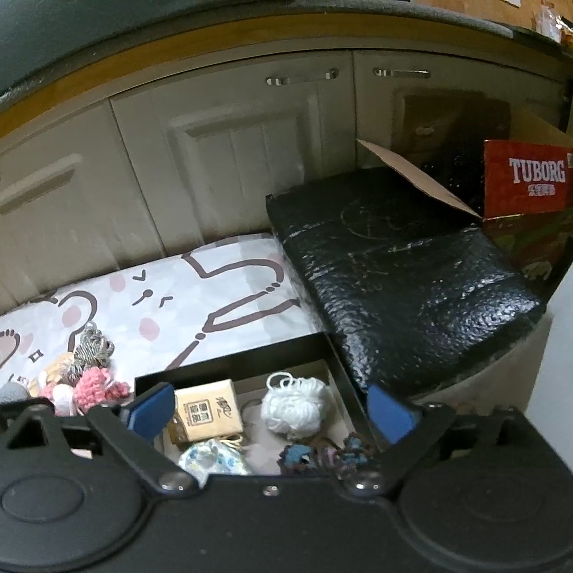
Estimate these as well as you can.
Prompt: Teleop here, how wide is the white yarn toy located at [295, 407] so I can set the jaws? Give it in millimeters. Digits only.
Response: 62

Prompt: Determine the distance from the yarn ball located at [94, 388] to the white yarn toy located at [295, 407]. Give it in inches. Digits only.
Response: 9.1

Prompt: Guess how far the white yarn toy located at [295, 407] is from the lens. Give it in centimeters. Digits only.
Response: 28.5

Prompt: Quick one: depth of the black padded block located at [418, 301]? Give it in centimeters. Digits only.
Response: 31.5

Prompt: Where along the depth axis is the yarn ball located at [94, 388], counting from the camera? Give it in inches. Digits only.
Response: 12.9

